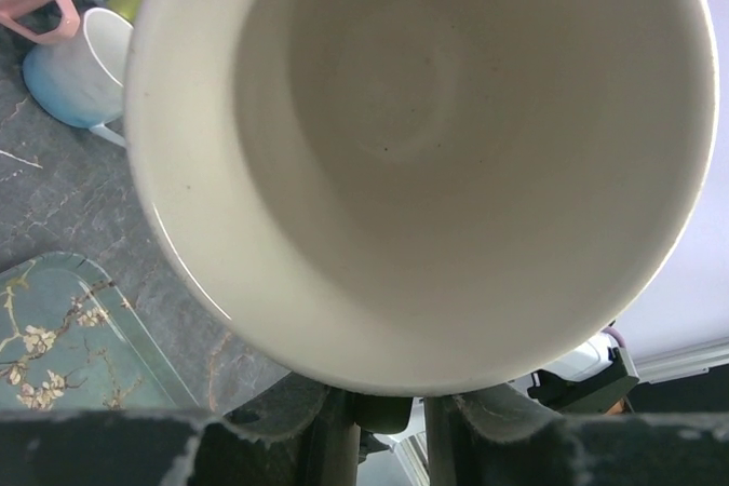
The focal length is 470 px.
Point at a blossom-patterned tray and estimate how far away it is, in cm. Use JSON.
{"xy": [45, 346], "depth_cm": 37.2}
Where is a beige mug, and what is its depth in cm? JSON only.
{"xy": [420, 162], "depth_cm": 11.8}
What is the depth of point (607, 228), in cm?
8.1
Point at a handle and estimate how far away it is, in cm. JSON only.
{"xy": [65, 31], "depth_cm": 38.3}
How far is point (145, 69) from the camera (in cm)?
6.7
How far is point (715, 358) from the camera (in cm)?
79.7
